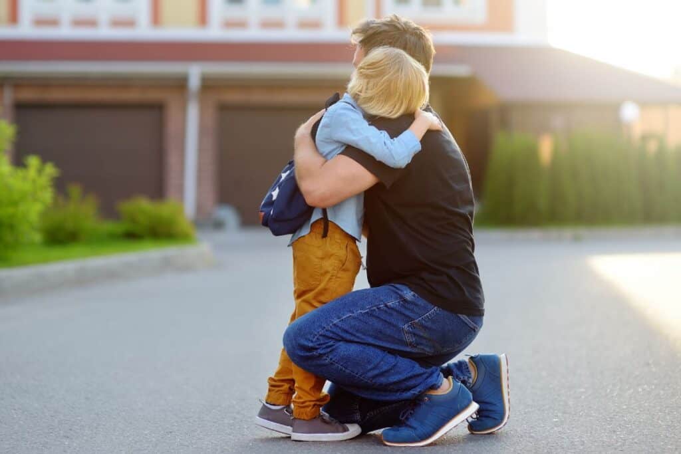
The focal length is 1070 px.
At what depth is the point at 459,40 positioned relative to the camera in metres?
23.8

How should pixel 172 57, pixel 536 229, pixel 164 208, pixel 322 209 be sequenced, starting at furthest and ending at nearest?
pixel 172 57 → pixel 536 229 → pixel 164 208 → pixel 322 209

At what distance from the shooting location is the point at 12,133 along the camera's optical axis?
1074 cm

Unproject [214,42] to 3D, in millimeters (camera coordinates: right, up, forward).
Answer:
(-2748, 4031, 23250)

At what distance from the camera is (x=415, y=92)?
13.0 feet

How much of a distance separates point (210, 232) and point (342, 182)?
17.3m

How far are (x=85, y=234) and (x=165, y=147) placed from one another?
373 inches

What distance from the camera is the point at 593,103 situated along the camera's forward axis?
24.8 meters

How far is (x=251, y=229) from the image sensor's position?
74.0 ft

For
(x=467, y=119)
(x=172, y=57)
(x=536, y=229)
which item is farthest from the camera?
(x=467, y=119)

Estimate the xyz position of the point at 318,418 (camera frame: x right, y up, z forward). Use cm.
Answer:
(-8, -74, 413)

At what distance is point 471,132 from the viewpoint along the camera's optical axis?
26469 millimetres

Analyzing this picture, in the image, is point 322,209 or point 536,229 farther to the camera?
point 536,229

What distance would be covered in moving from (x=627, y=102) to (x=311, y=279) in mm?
21436

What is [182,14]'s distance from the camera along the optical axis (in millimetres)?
23797

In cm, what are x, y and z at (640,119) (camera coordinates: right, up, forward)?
(795, 285, 2823)

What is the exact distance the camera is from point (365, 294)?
3.96 m

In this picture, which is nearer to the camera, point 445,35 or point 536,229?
point 536,229

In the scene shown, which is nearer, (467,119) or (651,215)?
(651,215)

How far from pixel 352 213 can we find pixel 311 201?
0.64 ft

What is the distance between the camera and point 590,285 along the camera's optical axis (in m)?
10.3

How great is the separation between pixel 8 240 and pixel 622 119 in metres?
17.2

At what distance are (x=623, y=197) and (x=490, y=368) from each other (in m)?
17.4
